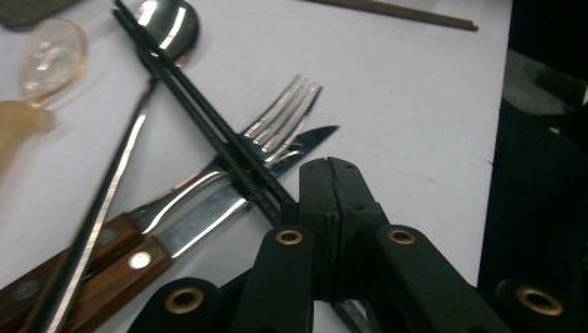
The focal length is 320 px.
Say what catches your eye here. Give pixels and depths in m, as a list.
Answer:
- amber plastic spoon (52, 54): 0.170 m
- fork (286, 113): 0.179 m
- metal spoon (166, 21): 0.179 m
- knife (304, 141): 0.170 m

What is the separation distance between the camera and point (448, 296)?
0.053 metres

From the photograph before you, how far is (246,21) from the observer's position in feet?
0.711

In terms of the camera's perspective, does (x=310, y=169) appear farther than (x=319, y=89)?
No

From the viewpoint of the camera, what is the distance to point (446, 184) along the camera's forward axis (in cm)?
17.4

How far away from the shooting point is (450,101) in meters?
0.212

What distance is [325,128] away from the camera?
17.9 cm

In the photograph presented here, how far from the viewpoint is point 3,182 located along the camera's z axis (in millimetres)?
131

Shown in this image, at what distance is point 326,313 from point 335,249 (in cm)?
6.1

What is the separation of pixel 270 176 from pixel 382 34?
15.9 centimetres

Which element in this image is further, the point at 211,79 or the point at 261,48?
the point at 261,48

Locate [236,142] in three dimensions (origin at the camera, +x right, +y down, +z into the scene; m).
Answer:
(-0.027, -0.011, 0.153)

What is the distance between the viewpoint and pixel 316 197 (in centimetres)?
8.3

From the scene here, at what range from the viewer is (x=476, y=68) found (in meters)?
0.238

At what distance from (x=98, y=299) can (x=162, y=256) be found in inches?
0.90

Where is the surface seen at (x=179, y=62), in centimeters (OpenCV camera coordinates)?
(-6.4, -5.8, 17.9)

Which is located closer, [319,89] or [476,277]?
[476,277]

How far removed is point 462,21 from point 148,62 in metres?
0.248
